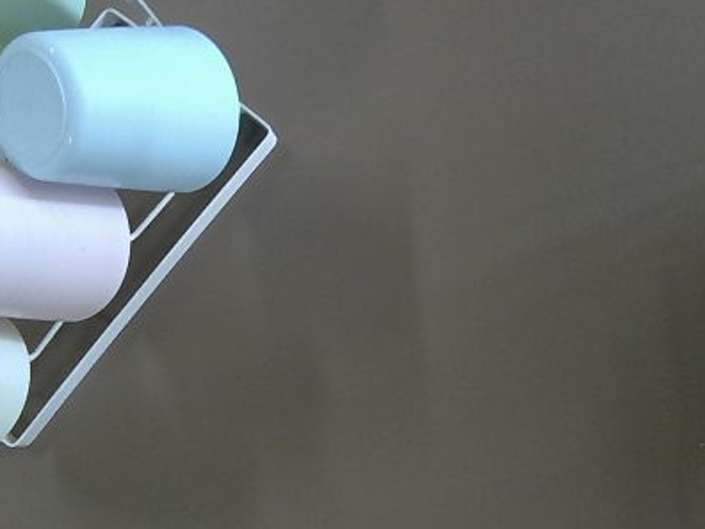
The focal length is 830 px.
Tell me the distance between the camera and the surface at 216,319. I need it in millimetres.
Answer: approximately 453 millimetres
So how far is the surface at 666,262 from the surface at 216,319 in millimetres?
Answer: approximately 237 millimetres
Can you tell how far the surface at 203,325 is from the camera in millimetres?
Answer: approximately 453 millimetres
I'd like to know the distance between the surface at 203,325 and the surface at 278,476. I need it in millimetres.
Answer: approximately 92 millimetres
Tell me the distance from the viewpoint to the surface at 445,275. I need it in millimetres.
Answer: approximately 440 millimetres
Depth of the surface at 278,476 from the viewer in millimetres?
Answer: approximately 430 millimetres
Does the surface at 577,499 lie beyond 700 millimetres of the camera? Yes or no?
Answer: no
I want to know how far the surface at 666,262 is from the camera. I need it in millimetres.
Answer: approximately 425 millimetres
